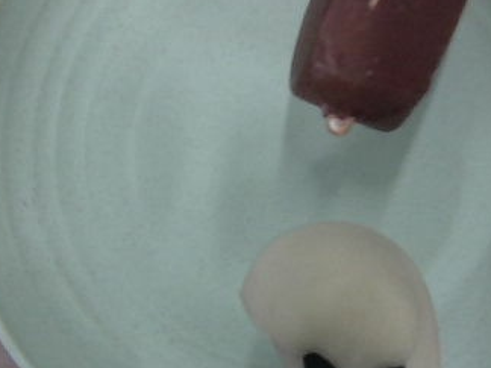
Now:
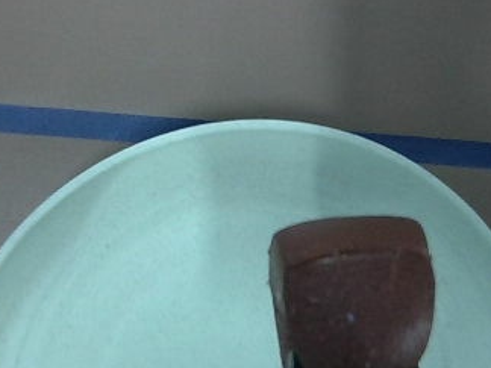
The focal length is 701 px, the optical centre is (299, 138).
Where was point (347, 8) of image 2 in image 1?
out of view
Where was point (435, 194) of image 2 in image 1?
out of view
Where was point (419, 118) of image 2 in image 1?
out of view
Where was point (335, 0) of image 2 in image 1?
out of view
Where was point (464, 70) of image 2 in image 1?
out of view
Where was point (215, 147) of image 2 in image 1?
out of view
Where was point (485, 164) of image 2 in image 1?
out of view
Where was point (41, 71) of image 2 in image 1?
out of view
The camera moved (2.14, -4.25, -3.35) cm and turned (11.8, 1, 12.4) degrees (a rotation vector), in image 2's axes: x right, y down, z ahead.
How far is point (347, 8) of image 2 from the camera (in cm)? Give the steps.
In image 1: out of view, so can't triangulate
Depth ≈ 25.9 cm
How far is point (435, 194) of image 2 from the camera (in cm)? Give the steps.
In image 1: out of view, so can't triangulate
Depth ≈ 23.4 cm
